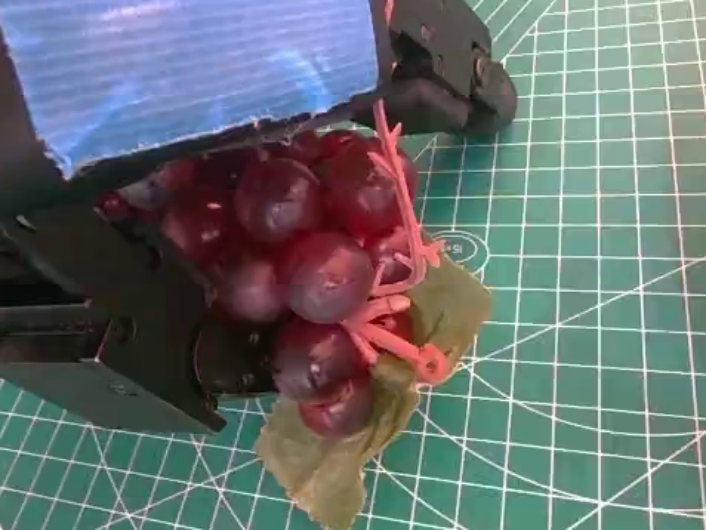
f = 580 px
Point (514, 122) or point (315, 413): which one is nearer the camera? Closer: point (315, 413)
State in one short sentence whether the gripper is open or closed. The gripper is open, with its black jaws spread apart.
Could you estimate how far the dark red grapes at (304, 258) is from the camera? Close to 97 mm.
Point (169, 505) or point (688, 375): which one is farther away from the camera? Point (169, 505), I'd say.
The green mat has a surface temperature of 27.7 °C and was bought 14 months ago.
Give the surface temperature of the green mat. 27.7 °C
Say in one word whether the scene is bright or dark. Bright
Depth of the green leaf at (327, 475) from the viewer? 122 mm.
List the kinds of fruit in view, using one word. Grapes
